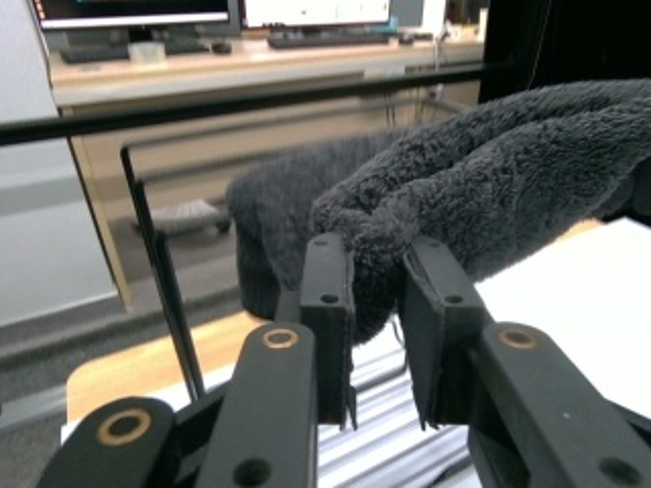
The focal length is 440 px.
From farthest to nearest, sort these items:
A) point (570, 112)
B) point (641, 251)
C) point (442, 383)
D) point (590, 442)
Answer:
point (641, 251) → point (570, 112) → point (442, 383) → point (590, 442)

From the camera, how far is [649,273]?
1.899 feet

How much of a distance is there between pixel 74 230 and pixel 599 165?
1402 millimetres

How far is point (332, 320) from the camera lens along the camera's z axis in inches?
2.95

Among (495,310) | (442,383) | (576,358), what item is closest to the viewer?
(442,383)

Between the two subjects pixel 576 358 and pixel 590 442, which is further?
pixel 576 358

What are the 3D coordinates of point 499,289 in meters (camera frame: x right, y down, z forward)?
(0.218, 0.057, 0.552)

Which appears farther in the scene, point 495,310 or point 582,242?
point 582,242

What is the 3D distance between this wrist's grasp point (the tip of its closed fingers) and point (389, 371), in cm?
35.1

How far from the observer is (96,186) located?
1274 mm

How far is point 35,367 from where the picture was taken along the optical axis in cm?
126.2

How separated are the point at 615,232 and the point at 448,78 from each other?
0.84 meters

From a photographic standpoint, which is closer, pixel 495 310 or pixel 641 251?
pixel 495 310

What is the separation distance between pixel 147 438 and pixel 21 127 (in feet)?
3.34

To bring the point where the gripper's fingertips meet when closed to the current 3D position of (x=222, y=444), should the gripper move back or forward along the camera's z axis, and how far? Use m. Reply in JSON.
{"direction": "back", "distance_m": 0.066}

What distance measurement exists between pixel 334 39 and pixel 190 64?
1.868 feet

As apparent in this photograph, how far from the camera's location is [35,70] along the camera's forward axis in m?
1.06

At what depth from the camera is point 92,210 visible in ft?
4.23

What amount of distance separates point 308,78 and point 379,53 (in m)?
0.28

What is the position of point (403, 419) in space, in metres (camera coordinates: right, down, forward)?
(0.069, 0.156, 0.390)

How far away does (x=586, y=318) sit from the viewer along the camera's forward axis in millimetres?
502

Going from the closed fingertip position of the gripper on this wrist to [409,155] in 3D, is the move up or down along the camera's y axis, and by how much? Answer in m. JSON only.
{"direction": "up", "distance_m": 0.031}

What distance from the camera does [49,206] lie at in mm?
1210

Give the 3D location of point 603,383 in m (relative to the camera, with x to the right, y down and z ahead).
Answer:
(0.268, 0.134, 0.421)

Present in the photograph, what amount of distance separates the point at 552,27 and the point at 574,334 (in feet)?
3.96

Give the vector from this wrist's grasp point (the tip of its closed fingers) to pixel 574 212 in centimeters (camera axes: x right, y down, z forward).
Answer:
(6.2, -1.7, 1.4)

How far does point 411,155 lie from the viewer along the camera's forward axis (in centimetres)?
11.6
